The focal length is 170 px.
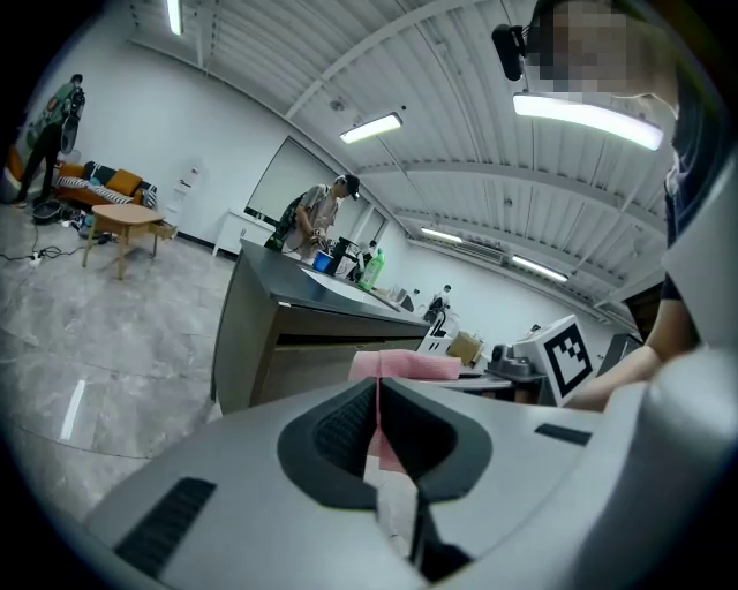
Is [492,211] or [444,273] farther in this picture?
[444,273]

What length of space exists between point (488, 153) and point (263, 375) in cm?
296.6

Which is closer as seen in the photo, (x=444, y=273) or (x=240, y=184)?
(x=240, y=184)

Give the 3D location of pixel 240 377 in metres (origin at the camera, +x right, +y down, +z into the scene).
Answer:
(-0.297, 0.188, 0.313)

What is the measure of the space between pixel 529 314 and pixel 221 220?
6.827 metres

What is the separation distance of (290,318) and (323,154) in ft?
14.228

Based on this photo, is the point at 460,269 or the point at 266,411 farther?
the point at 460,269

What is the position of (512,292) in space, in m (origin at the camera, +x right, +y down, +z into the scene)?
(3.481, -0.042, 3.662)

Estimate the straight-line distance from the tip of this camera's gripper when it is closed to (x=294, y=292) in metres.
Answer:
0.240

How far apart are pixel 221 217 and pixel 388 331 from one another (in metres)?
3.667

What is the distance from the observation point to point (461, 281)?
446.6 cm

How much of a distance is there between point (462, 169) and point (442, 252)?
3024 mm

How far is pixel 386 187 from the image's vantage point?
386.8 centimetres

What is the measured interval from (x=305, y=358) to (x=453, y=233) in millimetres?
4763

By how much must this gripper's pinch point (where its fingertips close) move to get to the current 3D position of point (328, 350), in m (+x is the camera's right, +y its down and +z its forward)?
(-0.108, 0.074, 0.260)

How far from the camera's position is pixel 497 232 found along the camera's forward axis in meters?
3.131

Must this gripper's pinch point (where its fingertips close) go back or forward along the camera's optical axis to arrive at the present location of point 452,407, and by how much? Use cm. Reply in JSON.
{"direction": "back", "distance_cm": 4.5}

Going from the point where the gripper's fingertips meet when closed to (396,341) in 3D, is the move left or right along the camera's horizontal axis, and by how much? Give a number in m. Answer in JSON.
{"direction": "right", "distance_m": 0.079}

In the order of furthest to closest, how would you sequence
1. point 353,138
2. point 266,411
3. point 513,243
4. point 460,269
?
point 460,269, point 513,243, point 353,138, point 266,411

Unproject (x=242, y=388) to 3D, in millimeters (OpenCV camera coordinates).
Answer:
(-282, 207, 298)

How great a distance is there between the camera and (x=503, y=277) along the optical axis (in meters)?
3.848

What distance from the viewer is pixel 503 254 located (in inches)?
140.25

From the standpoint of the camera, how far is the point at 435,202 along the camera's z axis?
3.526 m

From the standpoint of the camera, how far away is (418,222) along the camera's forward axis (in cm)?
464.3

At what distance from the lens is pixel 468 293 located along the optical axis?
14.161 feet

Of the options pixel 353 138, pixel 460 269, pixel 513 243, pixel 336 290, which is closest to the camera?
pixel 336 290

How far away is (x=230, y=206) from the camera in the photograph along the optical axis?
2.439m
